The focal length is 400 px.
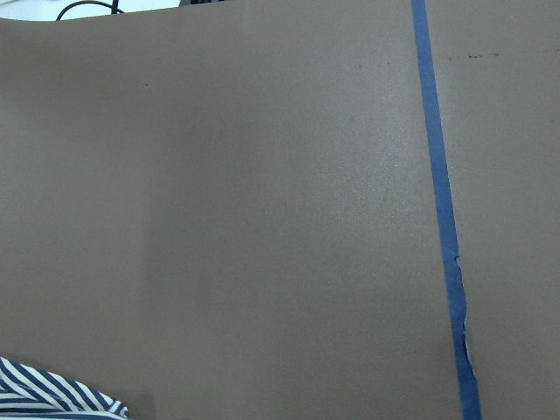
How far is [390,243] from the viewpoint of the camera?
0.258 m

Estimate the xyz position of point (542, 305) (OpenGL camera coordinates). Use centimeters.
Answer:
(15.2, -5.7, -23.5)

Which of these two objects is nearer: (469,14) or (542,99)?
(542,99)

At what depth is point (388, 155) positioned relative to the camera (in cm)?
27.8

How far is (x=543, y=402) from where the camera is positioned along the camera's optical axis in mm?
218

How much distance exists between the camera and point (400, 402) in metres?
0.227

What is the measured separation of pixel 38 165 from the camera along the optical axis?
1.024 ft

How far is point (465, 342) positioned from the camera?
232 millimetres

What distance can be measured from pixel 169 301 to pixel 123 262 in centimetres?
4.4

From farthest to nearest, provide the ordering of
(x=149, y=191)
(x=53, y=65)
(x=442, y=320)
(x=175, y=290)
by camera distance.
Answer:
1. (x=53, y=65)
2. (x=149, y=191)
3. (x=175, y=290)
4. (x=442, y=320)

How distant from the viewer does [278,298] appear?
25.5cm

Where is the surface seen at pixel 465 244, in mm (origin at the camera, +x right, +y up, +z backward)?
(115, -22, -252)

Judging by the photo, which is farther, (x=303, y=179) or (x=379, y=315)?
(x=303, y=179)

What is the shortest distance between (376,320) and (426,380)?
4.1cm

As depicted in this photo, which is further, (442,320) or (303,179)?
(303,179)

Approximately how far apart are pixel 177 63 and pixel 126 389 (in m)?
0.243

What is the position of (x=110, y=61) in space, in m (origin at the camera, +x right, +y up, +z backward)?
(-0.142, 0.123, -0.338)

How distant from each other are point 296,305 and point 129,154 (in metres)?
0.168

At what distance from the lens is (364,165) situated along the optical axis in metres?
0.278

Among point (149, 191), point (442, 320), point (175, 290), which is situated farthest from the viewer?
point (149, 191)

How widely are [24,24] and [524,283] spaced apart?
44.6 centimetres

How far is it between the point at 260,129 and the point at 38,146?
177 mm

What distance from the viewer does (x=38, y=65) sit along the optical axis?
13.64 inches
